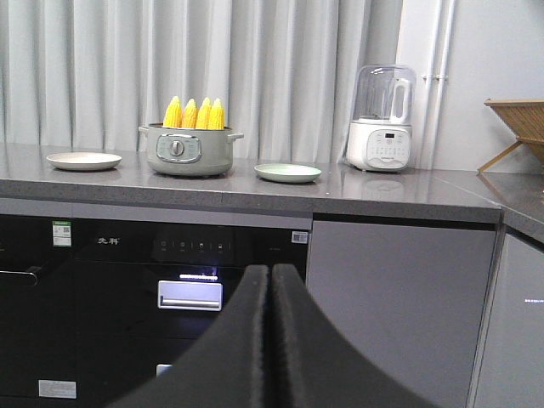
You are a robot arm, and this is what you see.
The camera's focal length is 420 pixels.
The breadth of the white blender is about 0.21 m.
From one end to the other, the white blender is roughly 0.36 m.
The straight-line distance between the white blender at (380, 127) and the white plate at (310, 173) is 0.34 m.
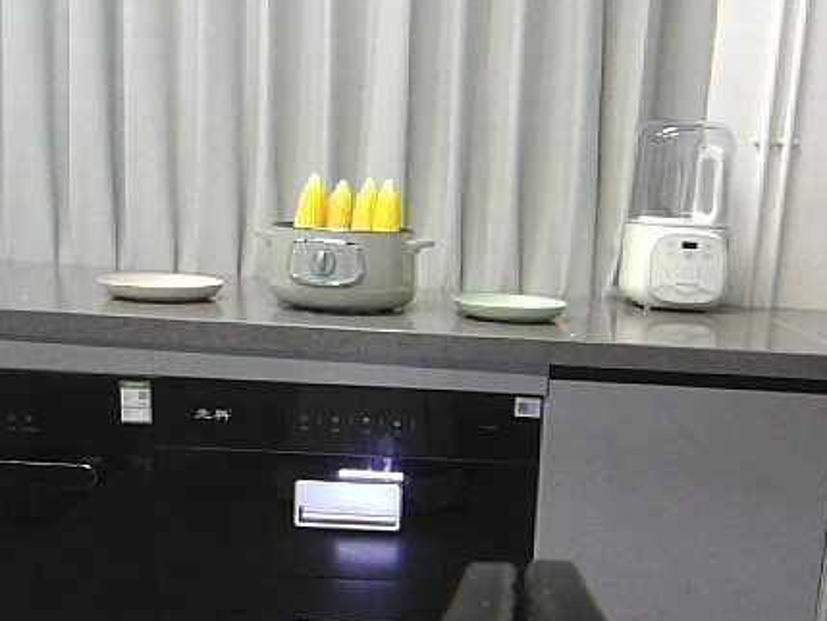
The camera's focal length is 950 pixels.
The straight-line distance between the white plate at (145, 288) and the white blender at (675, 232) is 0.96 m.
